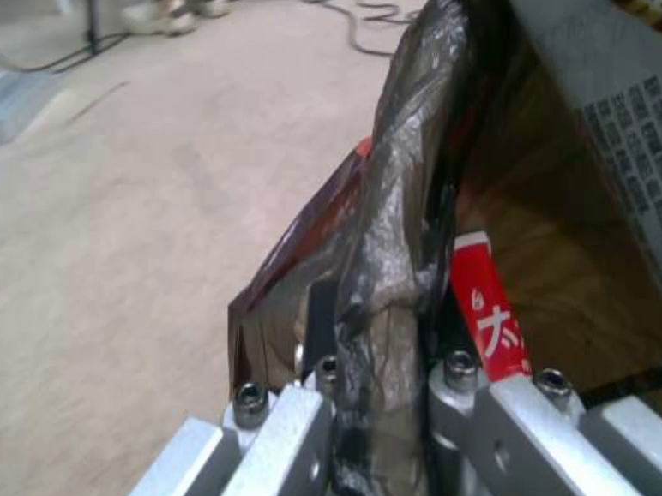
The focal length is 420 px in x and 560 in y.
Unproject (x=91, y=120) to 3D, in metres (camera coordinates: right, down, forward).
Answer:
(-0.566, -0.226, 0.998)

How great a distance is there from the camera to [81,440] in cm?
47.8

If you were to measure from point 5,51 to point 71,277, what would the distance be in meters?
1.035

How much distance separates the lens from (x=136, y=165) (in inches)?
33.73

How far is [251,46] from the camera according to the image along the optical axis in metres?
1.262

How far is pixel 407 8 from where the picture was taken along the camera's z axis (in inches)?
56.58

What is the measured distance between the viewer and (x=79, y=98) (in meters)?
1.080

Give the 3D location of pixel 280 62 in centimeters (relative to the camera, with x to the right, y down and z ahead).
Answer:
(-14.0, -38.5, 117.3)

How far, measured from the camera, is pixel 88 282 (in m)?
0.647

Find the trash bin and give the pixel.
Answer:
(388, 227)

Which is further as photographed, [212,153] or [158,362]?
[212,153]

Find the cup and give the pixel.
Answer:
(487, 311)

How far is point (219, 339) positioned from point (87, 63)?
995 mm

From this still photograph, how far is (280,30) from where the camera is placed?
1341 millimetres

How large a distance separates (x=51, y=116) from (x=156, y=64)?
29.6cm

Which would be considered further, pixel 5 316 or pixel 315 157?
pixel 315 157

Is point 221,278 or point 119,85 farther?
point 119,85

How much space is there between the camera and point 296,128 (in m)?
0.928

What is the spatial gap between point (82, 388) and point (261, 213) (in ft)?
1.094
